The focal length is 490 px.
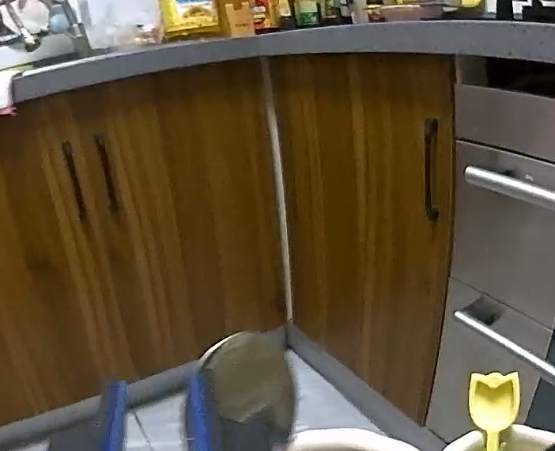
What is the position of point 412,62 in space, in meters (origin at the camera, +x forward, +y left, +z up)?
(0.673, -0.206, 0.236)

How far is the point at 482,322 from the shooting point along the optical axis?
0.641 meters

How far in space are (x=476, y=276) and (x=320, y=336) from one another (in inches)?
20.39

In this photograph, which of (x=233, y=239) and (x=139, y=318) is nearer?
(x=139, y=318)

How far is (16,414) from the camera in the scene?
89.5cm

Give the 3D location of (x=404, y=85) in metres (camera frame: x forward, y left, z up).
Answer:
(0.702, -0.198, 0.209)

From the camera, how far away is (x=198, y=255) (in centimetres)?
103.9

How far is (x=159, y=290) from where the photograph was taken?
1.011m

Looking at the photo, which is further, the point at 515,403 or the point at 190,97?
the point at 190,97

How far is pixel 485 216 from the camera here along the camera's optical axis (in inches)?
25.30

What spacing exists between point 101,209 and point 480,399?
828 mm

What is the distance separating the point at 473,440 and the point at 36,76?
0.817 metres

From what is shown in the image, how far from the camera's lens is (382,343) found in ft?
3.028

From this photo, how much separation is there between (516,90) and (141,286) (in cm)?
79.2

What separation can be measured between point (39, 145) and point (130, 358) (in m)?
0.511

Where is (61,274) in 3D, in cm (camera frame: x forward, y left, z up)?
(87.6, 41.7, -9.2)

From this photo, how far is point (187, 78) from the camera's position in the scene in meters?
0.924

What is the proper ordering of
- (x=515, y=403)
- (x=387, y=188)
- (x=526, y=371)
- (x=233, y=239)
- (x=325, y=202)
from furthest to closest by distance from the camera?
1. (x=233, y=239)
2. (x=325, y=202)
3. (x=387, y=188)
4. (x=526, y=371)
5. (x=515, y=403)

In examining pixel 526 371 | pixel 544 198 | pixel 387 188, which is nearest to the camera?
pixel 544 198

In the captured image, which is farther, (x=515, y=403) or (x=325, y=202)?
(x=325, y=202)

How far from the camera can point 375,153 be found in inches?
31.62

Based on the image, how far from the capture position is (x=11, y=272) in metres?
0.816

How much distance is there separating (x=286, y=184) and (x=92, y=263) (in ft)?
1.477
